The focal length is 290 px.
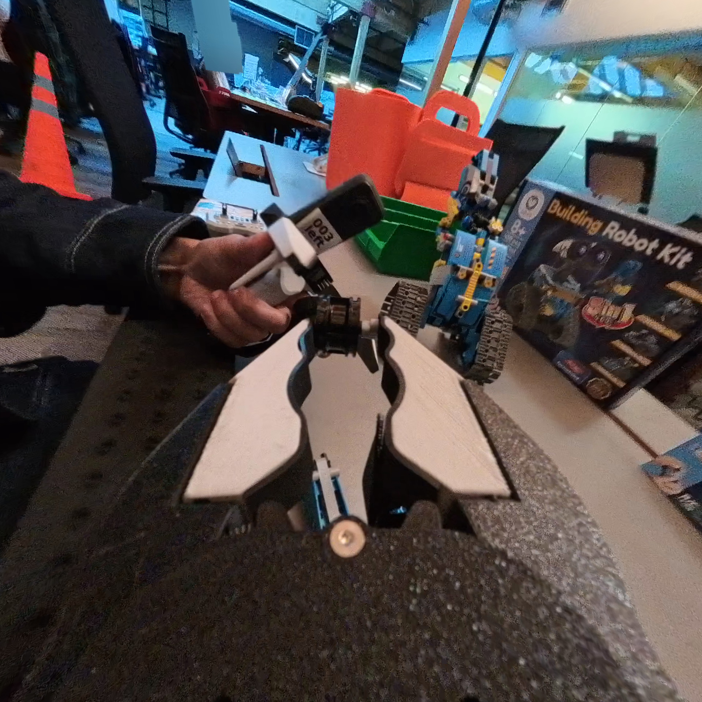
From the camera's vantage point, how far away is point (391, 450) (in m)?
0.071

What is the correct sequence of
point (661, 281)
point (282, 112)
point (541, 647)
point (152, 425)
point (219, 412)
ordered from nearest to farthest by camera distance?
point (541, 647) < point (219, 412) < point (152, 425) < point (661, 281) < point (282, 112)

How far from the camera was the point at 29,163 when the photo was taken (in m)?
1.703

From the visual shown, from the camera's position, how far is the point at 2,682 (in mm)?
111

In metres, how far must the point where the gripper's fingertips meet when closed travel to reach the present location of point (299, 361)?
0.056

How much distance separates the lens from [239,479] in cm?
6.5

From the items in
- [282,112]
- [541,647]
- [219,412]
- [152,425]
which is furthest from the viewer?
[282,112]

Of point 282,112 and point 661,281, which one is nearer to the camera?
point 661,281

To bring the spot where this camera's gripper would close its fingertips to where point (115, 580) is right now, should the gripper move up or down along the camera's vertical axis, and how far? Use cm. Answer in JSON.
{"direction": "down", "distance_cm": 5.4}

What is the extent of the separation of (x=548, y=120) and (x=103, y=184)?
546.8 centimetres

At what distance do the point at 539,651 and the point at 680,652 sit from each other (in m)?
0.317

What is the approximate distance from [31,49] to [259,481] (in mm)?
3607

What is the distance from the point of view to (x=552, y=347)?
0.492 metres

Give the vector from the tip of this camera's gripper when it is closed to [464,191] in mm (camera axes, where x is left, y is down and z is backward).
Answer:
(-145, -187, -221)

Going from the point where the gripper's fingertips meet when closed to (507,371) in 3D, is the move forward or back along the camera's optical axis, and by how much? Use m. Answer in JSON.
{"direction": "forward", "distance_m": 0.284}

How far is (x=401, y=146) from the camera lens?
0.661 m

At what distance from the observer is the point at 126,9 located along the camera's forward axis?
422.9cm

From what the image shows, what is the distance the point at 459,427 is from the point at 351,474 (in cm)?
18.4

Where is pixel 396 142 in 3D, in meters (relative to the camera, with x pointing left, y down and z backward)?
(-0.101, -0.461, -0.651)

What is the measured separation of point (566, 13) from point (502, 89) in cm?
101.6

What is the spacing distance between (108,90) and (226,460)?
1.271 m

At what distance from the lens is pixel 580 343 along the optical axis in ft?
1.480

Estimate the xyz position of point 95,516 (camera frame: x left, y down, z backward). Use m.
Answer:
(0.136, 0.088, -0.157)

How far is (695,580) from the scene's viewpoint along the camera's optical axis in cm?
25.5

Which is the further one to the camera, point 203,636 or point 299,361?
point 299,361

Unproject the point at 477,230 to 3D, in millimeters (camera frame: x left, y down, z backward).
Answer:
(-155, -148, -361)

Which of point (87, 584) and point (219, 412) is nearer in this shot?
point (87, 584)
